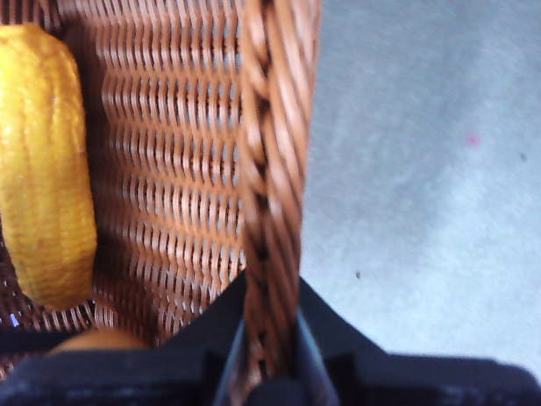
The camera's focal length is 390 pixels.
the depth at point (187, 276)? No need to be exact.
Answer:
around 18 cm
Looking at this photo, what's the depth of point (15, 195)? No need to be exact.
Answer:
around 18 cm
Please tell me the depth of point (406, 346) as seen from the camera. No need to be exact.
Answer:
around 32 cm
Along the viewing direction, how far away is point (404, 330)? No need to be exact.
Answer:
around 32 cm
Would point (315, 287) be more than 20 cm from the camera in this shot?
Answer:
yes
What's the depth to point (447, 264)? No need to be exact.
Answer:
around 31 cm
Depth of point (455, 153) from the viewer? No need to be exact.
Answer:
around 30 cm
